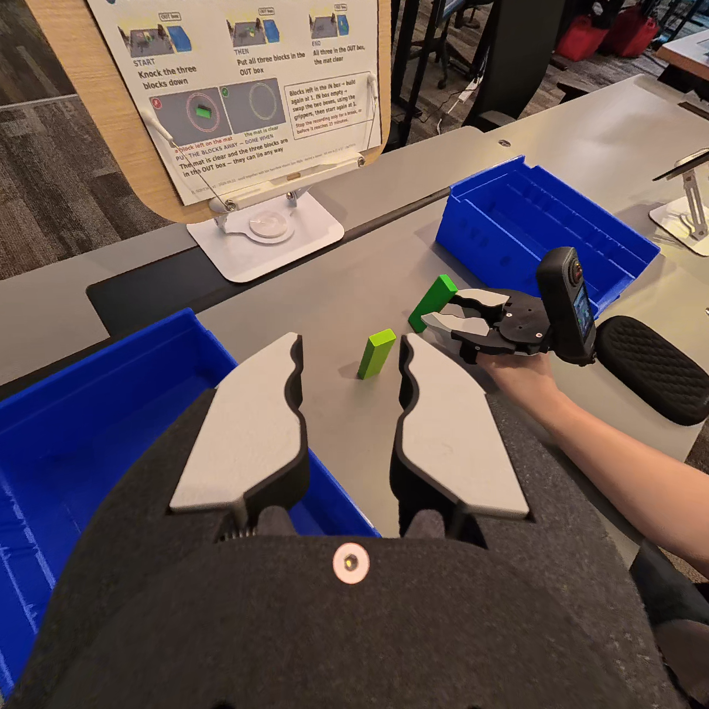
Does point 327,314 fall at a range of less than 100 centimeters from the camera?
Yep.
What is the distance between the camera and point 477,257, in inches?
19.7
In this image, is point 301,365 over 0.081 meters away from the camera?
Yep.
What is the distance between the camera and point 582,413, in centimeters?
35.7
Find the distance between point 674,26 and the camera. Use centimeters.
401.5
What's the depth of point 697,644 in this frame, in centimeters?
34.9
